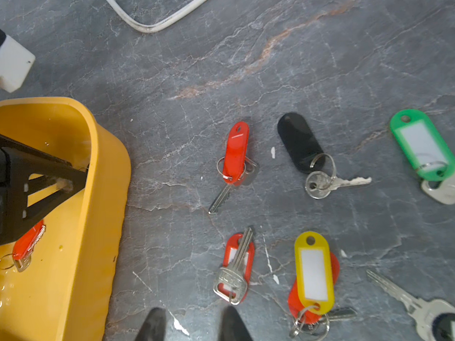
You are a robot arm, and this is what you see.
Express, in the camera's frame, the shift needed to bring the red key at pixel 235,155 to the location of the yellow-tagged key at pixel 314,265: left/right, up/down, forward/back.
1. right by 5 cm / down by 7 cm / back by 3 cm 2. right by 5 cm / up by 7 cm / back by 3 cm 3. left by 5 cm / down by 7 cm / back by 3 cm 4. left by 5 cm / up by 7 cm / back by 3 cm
1. right by 5 cm / down by 7 cm / back by 3 cm
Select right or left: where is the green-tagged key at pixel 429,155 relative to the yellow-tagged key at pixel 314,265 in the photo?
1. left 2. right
2. right
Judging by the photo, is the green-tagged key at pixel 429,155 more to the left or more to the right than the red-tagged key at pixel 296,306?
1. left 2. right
2. right
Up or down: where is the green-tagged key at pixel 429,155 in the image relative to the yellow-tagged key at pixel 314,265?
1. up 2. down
1. up
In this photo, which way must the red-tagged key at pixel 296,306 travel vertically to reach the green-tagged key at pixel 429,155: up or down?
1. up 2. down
1. up
